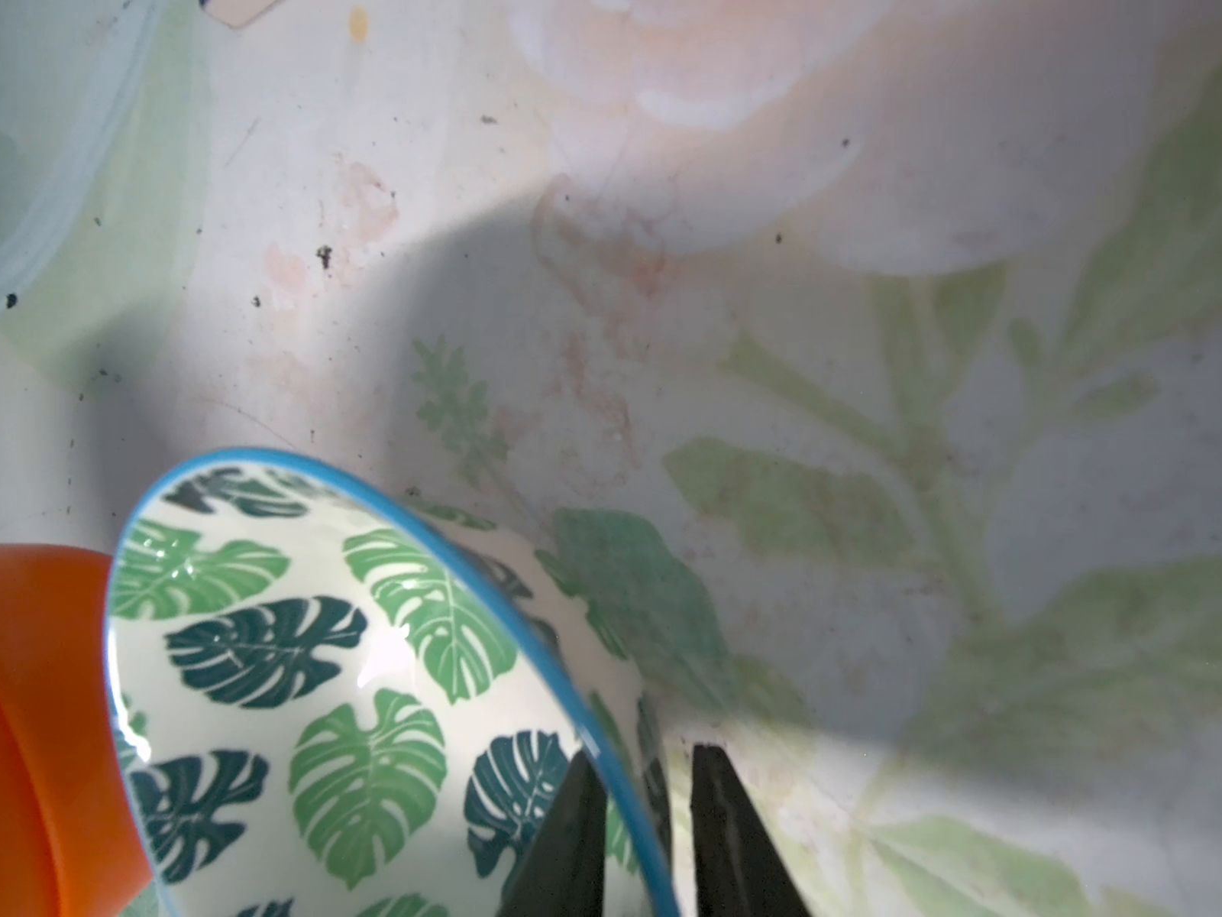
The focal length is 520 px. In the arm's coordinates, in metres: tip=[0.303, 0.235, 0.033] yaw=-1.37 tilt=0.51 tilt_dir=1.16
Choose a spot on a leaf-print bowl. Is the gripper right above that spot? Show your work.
Leaf-print bowl: pixel (345, 740)
Where the gripper would land: (676, 707)
Error right in the image ≈ -0.080 m
Error up in the image ≈ -0.017 m
Image right, in the arm's axes = (cos(yaw), sin(yaw)) = (cos(-1.37), sin(-1.37)) = (0.199, -0.980)
Image up, in the arm's axes = (-sin(yaw), cos(yaw)) = (0.980, 0.199)
Move = error right × image right + error up × image up = -0.080 × (0.199, -0.980) + (-0.017) × (0.980, 0.199) = (-0.033, 0.075) m
Goal = tip + move = (0.303, 0.235) + (-0.033, 0.075) = (0.270, 0.310) m
Distance to move = √((-0.033)² + 0.075²) = 0.082 m
Lined up (within 0.02 m)? 0.082 ≥ 0.02, so no
